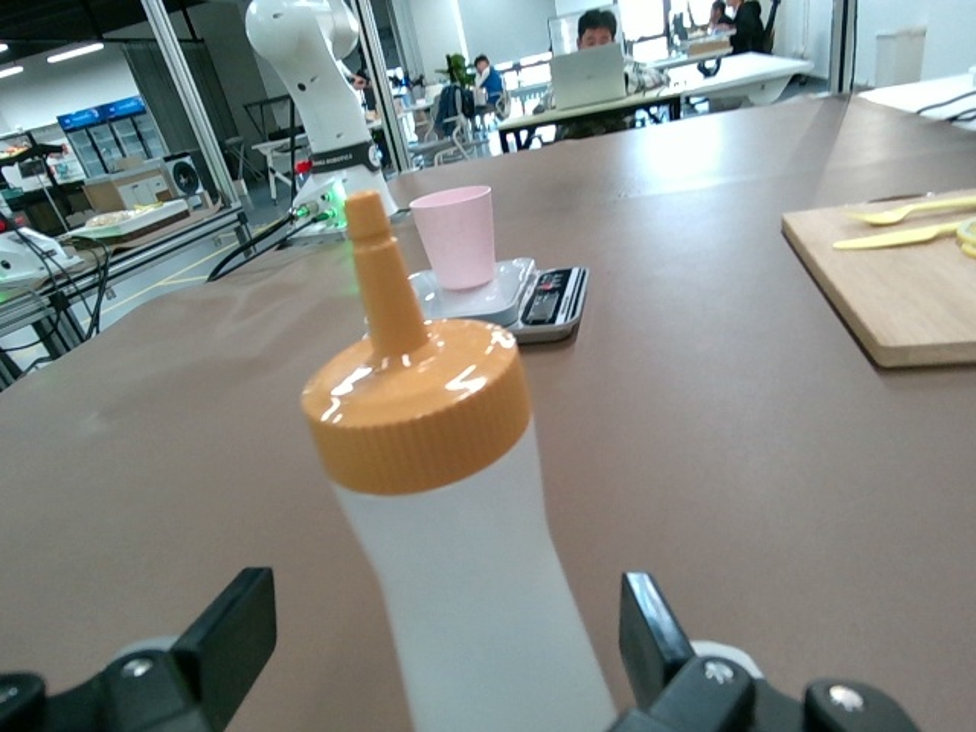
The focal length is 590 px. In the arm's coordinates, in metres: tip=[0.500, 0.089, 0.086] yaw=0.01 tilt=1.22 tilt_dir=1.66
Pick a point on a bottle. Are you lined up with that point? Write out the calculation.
Bottle: at (459, 580)
Where the gripper would land if lowered vertically: (452, 583)
Gap right in the image: about 0.009 m
Gap up in the image: about -0.021 m
Image right, in the arm's axes = (cos(yaw), sin(yaw)) = (cos(0.01), sin(0.01)) = (1.000, 0.010)
Image up, in the arm's axes = (-sin(yaw), cos(yaw)) = (-0.010, 1.000)
Move = gap right * image right + gap up * image up = 0.009 * (1.000, 0.010) + (-0.021) * (-0.010, 1.000) = (0.009, -0.021) m
Target = tip + move = (0.500, 0.089) + (0.009, -0.021) = (0.509, 0.068) m
Distance to move = sqrt(0.009^2 + (-0.021)^2) = 0.023 m
Lined up (within 0.02 m)? 0.023 >= 0.02, so no
